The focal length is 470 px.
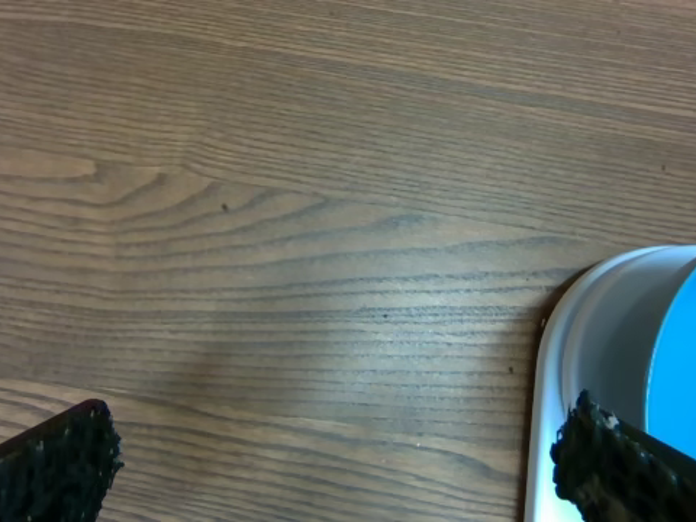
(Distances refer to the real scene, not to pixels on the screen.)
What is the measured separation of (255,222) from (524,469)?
191 millimetres

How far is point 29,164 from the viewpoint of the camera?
10.33 inches

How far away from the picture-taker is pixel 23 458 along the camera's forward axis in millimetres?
70

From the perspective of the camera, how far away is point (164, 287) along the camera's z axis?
0.25 metres

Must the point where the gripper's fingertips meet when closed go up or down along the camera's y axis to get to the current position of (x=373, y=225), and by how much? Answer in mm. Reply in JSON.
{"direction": "up", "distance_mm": 54}

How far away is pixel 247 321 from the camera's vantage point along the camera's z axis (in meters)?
0.25

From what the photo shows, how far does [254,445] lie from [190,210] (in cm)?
12.9

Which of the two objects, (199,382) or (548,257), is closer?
(199,382)

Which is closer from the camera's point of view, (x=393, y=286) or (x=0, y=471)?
(x=0, y=471)

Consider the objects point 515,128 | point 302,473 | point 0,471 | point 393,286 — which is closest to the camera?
point 0,471

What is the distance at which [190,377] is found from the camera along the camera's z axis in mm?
240

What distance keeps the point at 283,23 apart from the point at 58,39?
136 mm

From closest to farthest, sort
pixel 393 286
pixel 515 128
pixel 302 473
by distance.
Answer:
1. pixel 302 473
2. pixel 393 286
3. pixel 515 128

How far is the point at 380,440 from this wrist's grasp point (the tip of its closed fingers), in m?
0.15

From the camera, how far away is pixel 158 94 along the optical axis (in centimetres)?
27.7

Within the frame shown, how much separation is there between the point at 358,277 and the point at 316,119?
98mm

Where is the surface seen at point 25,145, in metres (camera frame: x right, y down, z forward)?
(-0.183, -0.065, 0.265)

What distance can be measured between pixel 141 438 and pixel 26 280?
10.4 centimetres

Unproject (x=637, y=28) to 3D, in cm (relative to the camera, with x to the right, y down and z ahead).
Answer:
(19.1, -15.4, 30.8)

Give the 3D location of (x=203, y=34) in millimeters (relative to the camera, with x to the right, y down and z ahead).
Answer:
(-89, -140, 289)

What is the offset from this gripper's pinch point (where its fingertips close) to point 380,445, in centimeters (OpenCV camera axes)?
(1.7, 5.9, 14.2)

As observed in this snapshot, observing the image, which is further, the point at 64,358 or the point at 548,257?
the point at 548,257

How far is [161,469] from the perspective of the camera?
22.9 centimetres

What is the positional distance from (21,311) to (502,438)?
25.8cm

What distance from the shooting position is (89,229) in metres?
0.26

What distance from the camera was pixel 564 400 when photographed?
0.22 m

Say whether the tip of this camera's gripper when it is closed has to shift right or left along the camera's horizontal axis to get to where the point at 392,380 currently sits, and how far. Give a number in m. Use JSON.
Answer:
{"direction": "right", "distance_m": 0.024}
